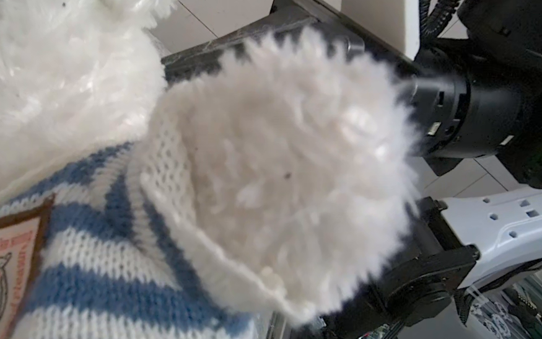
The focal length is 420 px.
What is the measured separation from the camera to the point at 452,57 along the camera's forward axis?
0.235 m

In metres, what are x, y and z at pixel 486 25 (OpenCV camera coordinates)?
(0.096, -0.062, 0.227)

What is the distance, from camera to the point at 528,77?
0.252 meters

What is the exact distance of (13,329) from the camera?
68 mm

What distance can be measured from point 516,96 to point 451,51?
0.045 metres

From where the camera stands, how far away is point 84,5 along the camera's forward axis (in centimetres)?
14.2

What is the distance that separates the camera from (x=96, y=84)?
13.6cm

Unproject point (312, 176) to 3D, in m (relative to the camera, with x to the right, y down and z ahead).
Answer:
(0.005, 0.001, 0.063)

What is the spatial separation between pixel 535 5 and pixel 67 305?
226 mm

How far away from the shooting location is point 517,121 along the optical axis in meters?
0.266

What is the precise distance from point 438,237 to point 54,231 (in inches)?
14.42

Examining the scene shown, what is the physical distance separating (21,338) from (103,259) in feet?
0.063

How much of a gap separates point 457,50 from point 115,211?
8.34 inches

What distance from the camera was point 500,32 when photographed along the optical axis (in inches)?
8.89

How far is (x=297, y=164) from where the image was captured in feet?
0.212

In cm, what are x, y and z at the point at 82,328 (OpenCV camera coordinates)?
(-3.3, 2.6, 6.5)

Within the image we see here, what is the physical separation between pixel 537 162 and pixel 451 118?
0.072m

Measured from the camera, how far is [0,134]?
0.117 meters
